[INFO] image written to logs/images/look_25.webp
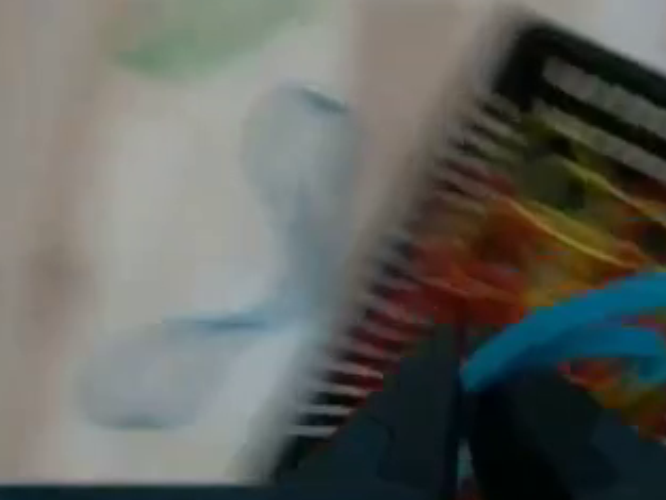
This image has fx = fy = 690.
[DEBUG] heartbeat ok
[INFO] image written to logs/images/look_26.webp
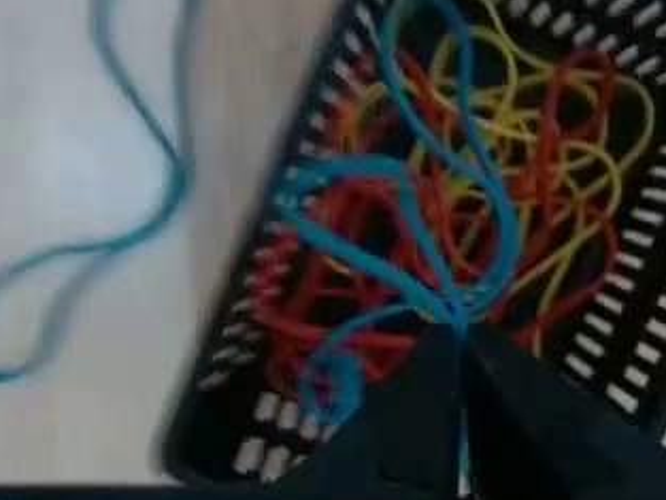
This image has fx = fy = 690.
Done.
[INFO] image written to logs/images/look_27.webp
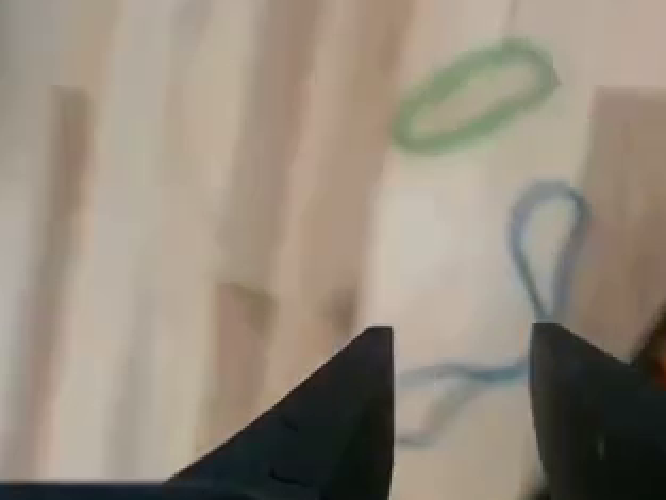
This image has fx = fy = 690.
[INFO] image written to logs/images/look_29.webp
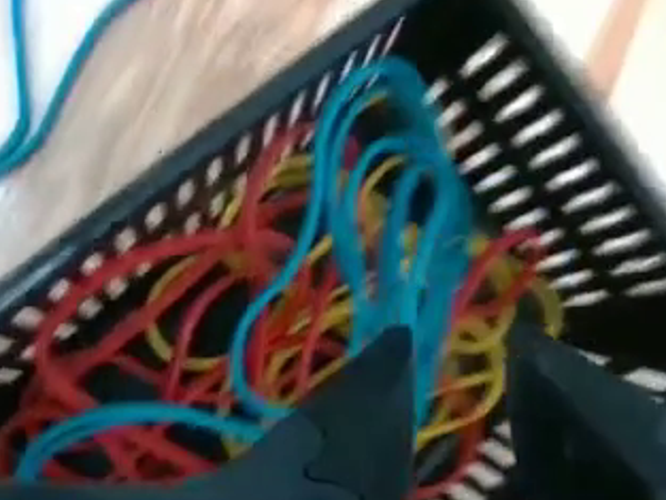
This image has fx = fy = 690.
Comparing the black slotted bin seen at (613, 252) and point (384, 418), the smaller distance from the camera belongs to point (384, 418).
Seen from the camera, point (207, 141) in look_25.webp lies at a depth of 26.4cm.
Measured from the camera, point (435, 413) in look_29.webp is 17.5cm away.
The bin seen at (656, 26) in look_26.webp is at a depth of 16.4cm.
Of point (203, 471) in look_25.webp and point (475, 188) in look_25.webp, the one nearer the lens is point (475, 188) in look_25.webp.
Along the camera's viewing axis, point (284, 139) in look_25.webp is 25.7cm out.
